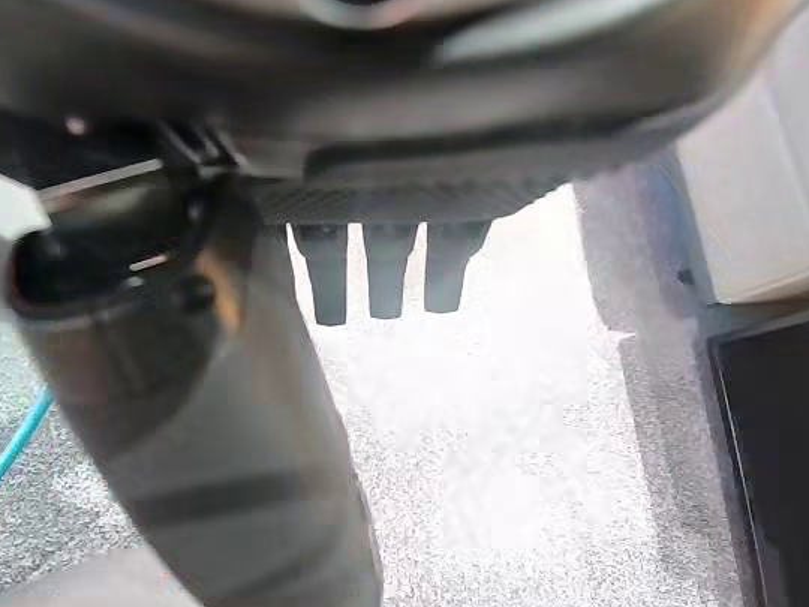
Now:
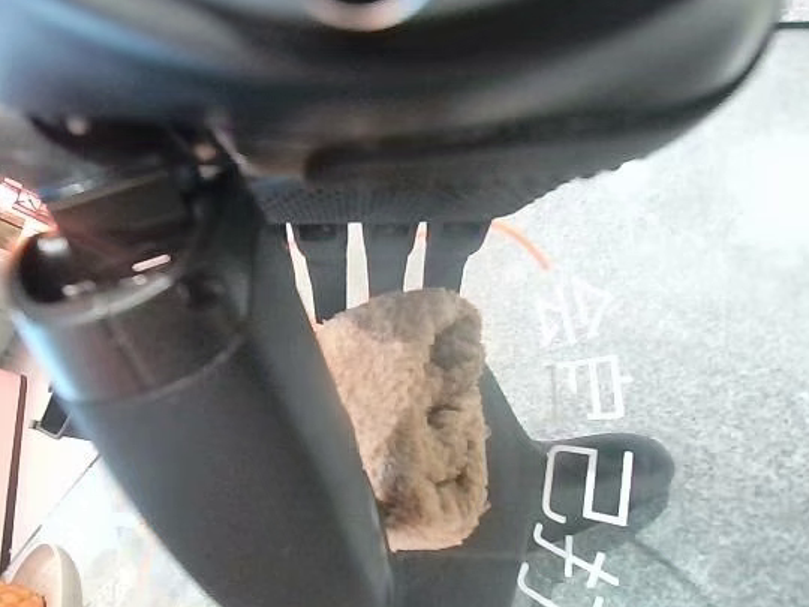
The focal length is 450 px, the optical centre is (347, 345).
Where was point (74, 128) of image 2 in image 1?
on the gripper
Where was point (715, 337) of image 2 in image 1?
out of view
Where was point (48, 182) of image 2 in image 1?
on the gripper
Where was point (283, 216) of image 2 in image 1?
on the gripper
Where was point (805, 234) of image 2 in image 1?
out of view
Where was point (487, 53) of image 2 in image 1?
on the gripper
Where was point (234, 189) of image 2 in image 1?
on the gripper
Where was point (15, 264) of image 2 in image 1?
on the gripper
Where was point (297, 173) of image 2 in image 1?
on the gripper
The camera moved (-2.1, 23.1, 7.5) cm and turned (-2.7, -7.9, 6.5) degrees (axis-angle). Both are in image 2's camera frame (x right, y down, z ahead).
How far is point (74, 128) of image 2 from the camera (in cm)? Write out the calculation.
Same point in image 1: it moves with the camera, so can't triangulate
Estimated depth ~ 4.8 cm
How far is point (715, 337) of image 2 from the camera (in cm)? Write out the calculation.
Same point in image 1: out of view, so can't triangulate
Estimated depth ~ 12.5 cm
